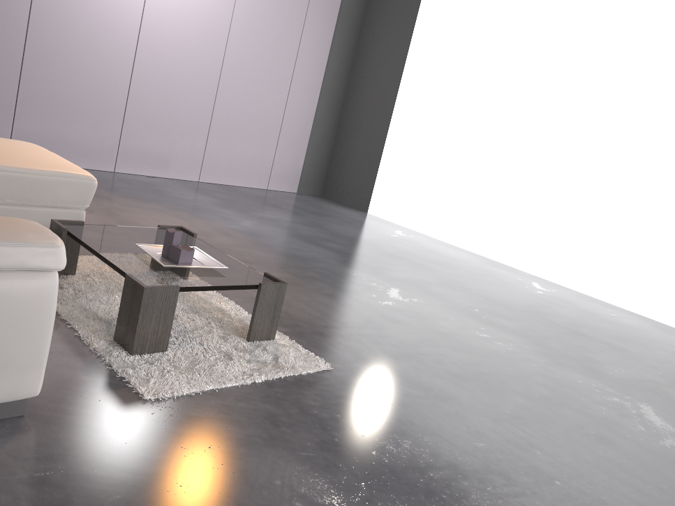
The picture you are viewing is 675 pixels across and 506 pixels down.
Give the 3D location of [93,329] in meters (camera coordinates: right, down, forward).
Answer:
(-0.96, 0.30, 2.43)

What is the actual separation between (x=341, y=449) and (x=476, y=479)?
457mm

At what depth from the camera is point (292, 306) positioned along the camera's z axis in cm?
337

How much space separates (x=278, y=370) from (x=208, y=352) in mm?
289

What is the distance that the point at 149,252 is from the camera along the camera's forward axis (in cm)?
267

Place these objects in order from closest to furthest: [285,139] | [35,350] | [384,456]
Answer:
[35,350] < [384,456] < [285,139]

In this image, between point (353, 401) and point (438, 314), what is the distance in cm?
164

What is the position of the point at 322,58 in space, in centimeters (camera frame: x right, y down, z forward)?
(-19, -241, 757)

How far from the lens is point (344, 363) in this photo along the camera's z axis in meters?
2.77

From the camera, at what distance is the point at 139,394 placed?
81.6 inches

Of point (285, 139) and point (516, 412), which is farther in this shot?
point (285, 139)

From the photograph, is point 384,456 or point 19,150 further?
point 19,150

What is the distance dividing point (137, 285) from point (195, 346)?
1.27ft

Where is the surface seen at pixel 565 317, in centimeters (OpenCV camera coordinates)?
(172, 49, 471)

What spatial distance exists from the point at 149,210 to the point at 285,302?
1.97 m

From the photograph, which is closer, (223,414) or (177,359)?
(223,414)

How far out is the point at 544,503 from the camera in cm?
203

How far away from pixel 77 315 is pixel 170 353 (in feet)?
1.54

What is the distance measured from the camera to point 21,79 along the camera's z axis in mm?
5317

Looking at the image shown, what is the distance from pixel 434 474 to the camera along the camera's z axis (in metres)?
2.04

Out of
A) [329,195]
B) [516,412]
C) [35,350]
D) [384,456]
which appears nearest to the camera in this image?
[35,350]

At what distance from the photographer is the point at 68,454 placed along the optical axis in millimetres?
1680

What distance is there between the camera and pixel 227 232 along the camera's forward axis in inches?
188
